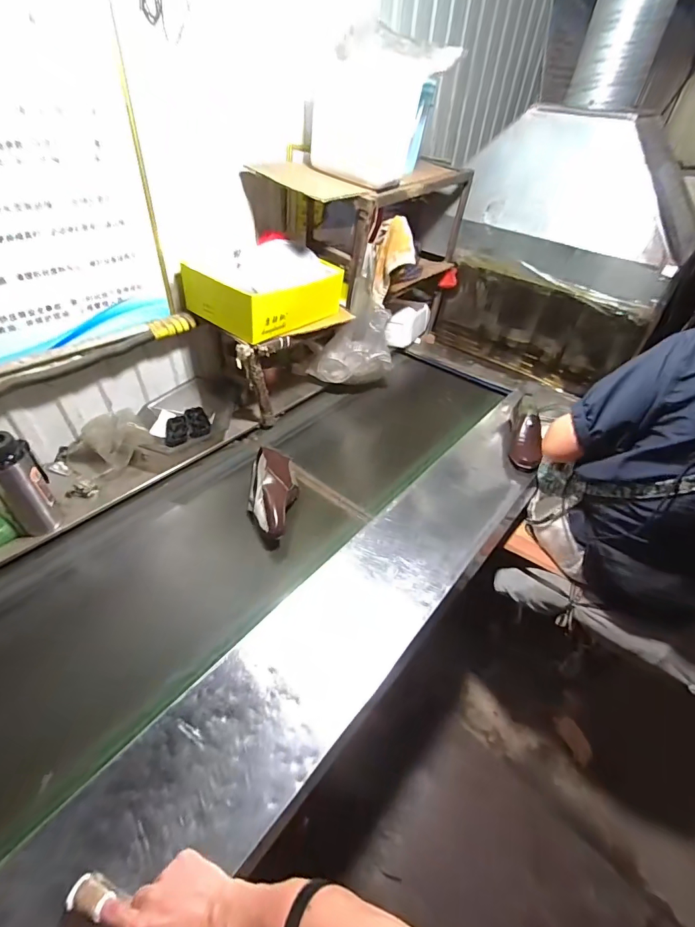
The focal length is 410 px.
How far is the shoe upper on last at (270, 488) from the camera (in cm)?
97.7
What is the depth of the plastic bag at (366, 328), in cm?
125.2
